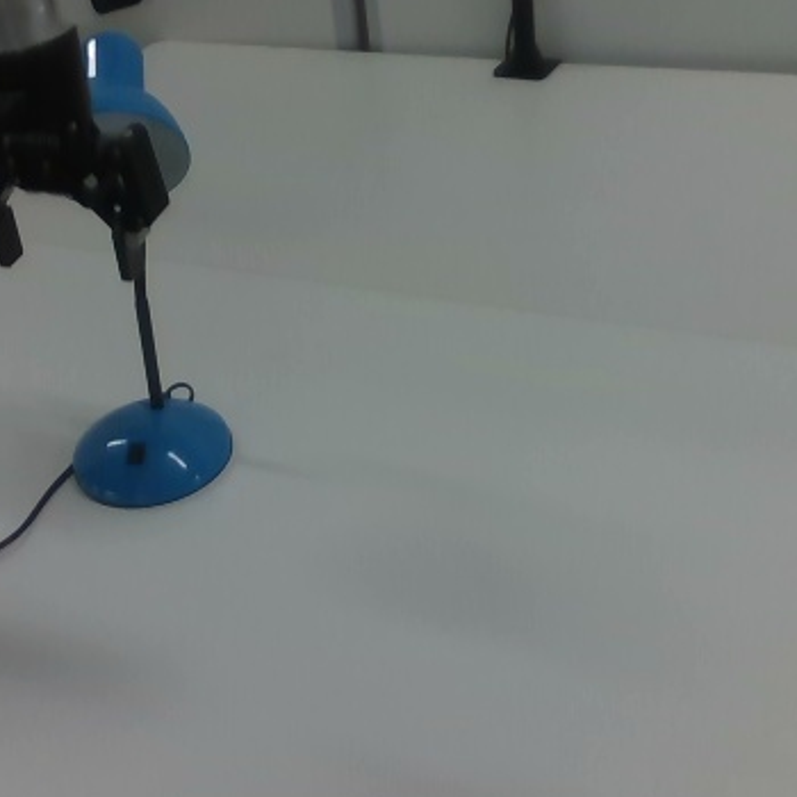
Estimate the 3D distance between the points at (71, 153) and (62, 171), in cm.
1.3
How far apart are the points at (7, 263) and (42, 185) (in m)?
0.077
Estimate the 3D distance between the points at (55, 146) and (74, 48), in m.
0.063
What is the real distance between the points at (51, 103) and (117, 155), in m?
0.050
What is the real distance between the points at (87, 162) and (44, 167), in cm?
2.7
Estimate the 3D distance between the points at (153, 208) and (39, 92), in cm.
10.2
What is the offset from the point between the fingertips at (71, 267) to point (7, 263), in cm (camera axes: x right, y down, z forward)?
-4.4, -0.3, 0.5
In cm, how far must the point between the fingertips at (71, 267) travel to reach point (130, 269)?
5.1
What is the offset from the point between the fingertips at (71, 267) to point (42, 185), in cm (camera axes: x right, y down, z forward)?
-1.0, -4.9, -4.7
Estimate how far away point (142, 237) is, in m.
0.890
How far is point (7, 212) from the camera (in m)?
0.921
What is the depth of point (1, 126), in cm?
82.4
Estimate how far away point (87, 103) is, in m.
0.846
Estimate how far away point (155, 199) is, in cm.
87.1
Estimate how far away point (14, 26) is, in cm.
78.3
